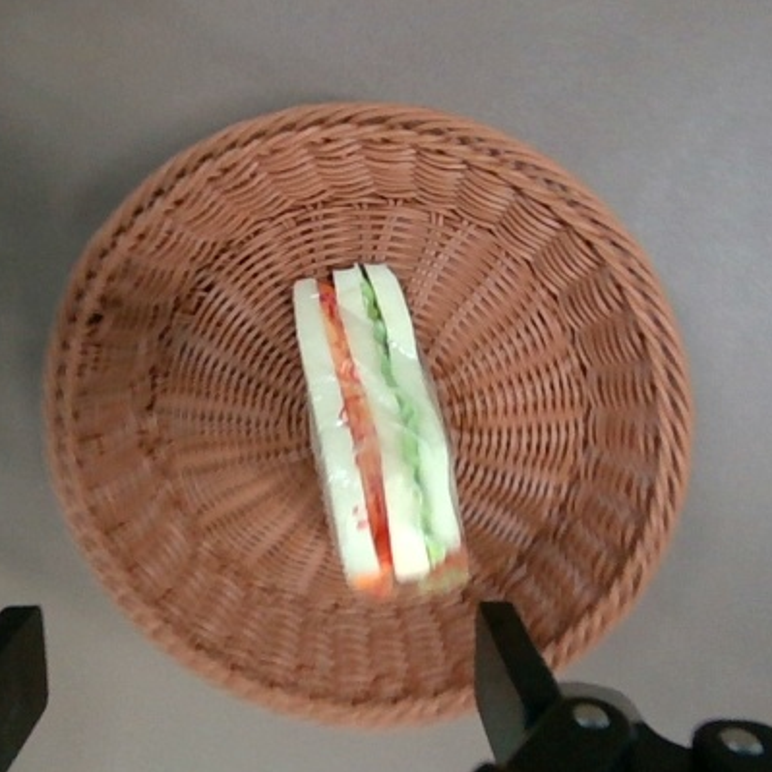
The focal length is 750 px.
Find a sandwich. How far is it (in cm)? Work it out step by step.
Position in the image: (378, 432)
Edges: (313, 447), (439, 418)
Size in pixels = √((439 - 313)² + (447 - 418)²) = 129 px
True size ≈ 5.1 cm
Depth = focal length × true size / size in pixels = 750 × 5.1 / 129 = 29.7 cm
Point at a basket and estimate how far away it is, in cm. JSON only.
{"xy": [177, 409], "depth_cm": 39.2}
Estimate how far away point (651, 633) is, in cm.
40.9
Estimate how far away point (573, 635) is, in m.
0.350
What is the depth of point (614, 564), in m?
0.349
